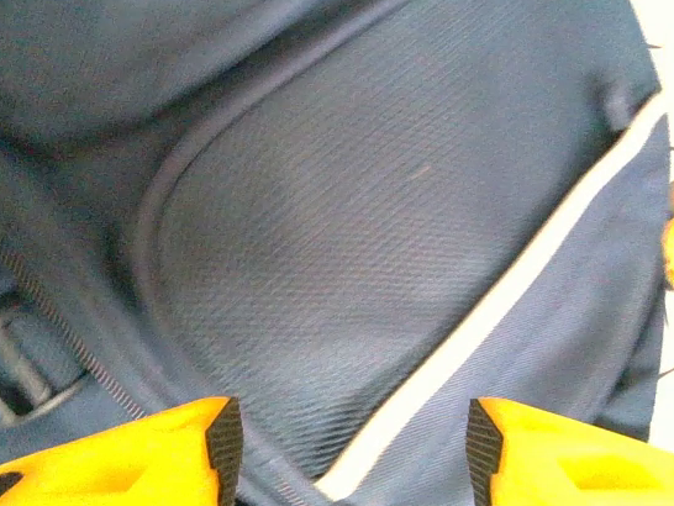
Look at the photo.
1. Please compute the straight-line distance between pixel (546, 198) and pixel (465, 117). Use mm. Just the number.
50
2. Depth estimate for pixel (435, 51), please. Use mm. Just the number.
157
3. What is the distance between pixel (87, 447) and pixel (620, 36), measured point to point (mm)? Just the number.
250
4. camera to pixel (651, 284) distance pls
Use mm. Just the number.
236
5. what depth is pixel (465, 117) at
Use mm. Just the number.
166
